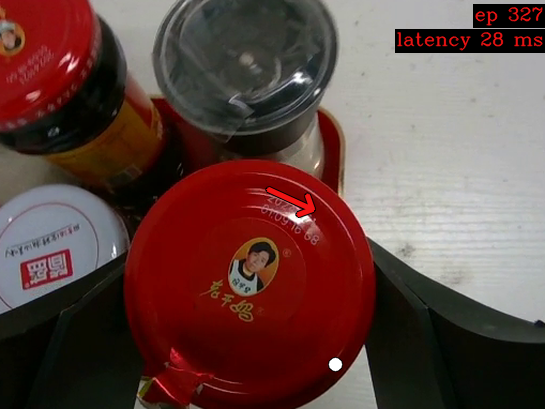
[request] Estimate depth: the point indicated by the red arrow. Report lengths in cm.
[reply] Roughly 10.5 centimeters
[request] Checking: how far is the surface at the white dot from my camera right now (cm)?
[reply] Roughly 9.9 centimeters
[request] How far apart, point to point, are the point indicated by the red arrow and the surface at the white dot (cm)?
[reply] Roughly 3.7 centimeters
